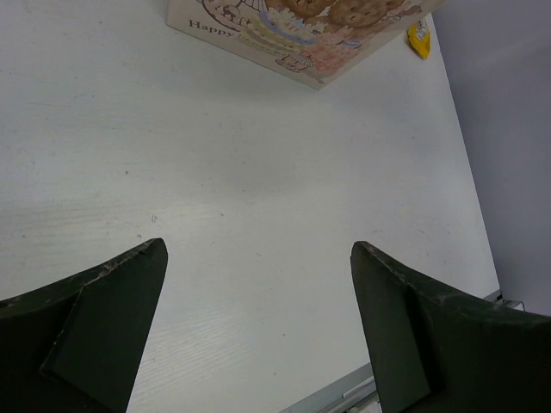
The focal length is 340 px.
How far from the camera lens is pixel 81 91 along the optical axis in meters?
0.280

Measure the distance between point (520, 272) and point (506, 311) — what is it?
0.762 m

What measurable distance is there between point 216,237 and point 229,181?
0.061 m

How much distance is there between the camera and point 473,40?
2.291ft

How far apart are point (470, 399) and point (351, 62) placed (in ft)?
1.265

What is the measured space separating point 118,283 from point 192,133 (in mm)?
249

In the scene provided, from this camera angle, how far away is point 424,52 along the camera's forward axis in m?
0.632

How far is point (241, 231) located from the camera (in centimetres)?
34.4

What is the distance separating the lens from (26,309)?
0.072 m

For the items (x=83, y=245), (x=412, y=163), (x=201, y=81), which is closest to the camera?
(x=83, y=245)

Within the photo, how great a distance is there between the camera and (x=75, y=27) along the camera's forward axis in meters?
0.286

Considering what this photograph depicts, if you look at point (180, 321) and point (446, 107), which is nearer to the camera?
point (180, 321)

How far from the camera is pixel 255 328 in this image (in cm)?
33.3

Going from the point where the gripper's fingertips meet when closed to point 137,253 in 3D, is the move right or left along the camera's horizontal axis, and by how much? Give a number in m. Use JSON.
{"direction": "left", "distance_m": 0.042}

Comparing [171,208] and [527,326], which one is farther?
[171,208]

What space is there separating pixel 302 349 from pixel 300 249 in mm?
108

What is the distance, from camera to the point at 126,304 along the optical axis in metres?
0.111

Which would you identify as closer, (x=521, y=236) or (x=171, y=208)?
(x=171, y=208)

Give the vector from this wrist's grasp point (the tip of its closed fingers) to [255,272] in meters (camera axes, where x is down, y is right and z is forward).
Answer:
(0.047, -0.009, 0.195)

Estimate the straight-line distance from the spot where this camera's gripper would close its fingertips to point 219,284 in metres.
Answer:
0.183

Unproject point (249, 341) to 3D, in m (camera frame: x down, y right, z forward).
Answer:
(0.127, -0.019, 0.326)

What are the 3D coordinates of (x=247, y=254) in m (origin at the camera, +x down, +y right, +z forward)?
(0.045, -0.022, 0.344)

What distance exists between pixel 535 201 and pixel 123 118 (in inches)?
28.75

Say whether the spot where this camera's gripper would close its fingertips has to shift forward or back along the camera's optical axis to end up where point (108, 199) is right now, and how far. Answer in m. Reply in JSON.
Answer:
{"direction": "forward", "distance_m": 0.128}

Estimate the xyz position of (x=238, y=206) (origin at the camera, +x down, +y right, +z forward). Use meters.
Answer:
(-0.003, -0.031, 0.348)

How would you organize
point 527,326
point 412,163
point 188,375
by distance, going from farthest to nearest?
point 412,163, point 188,375, point 527,326

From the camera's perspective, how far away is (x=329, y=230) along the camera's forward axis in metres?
0.416
